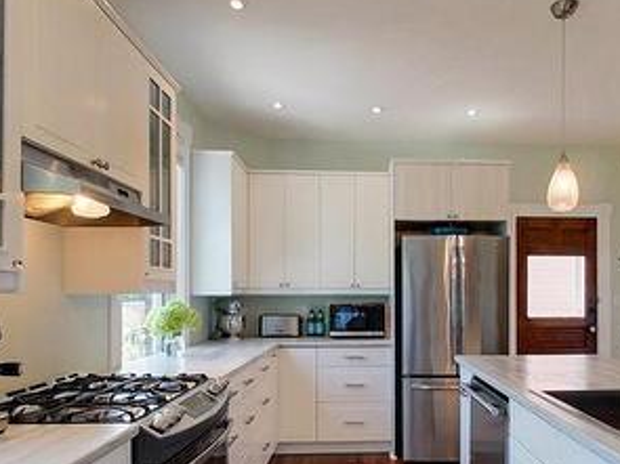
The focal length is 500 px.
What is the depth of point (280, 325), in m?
4.328
